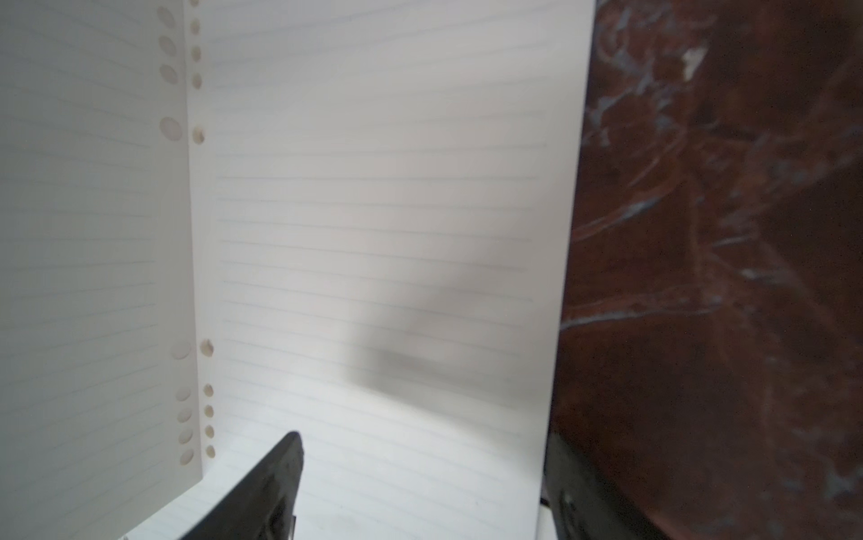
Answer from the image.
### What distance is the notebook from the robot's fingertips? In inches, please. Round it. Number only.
4

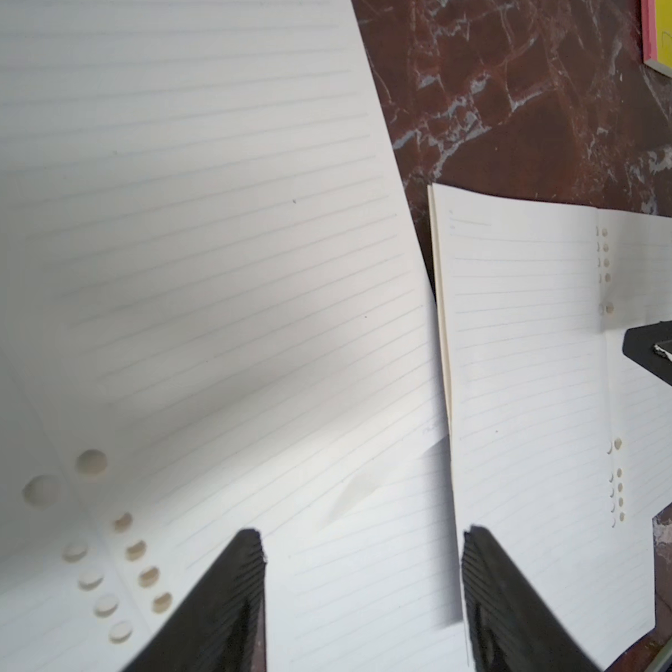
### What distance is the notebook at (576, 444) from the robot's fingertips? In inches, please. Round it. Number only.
8

